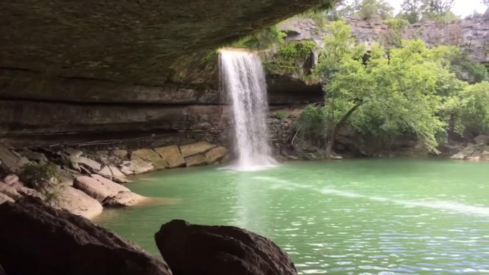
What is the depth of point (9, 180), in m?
10.27
